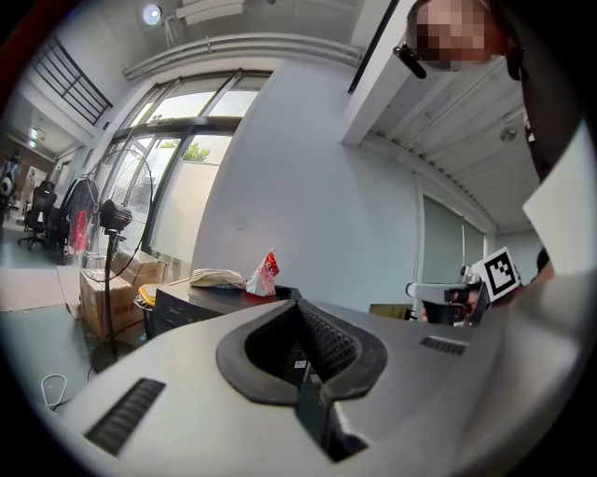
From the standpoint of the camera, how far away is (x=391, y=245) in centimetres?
133.4

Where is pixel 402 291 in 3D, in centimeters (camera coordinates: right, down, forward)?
(118.1, 62.8, 129.1)

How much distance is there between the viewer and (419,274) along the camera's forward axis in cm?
132.1

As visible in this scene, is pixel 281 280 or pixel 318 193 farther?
pixel 318 193

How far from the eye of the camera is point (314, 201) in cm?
127.2

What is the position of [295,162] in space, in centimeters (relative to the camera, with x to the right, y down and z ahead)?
(-1.7, -72.0, 129.1)

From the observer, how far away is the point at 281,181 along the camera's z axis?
4.116 ft

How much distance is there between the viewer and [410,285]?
20.8 cm

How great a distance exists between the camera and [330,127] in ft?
4.591

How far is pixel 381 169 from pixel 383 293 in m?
1.418

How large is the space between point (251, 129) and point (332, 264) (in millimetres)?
1639

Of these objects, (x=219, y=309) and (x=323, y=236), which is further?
(x=323, y=236)

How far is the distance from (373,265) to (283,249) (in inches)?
35.63

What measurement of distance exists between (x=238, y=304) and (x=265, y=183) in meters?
1.069

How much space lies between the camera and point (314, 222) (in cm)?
125.0

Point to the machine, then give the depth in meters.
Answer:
(187,303), 0.369 meters

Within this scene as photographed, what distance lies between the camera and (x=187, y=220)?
4.592 ft

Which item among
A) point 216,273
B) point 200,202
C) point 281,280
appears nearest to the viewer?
point 216,273
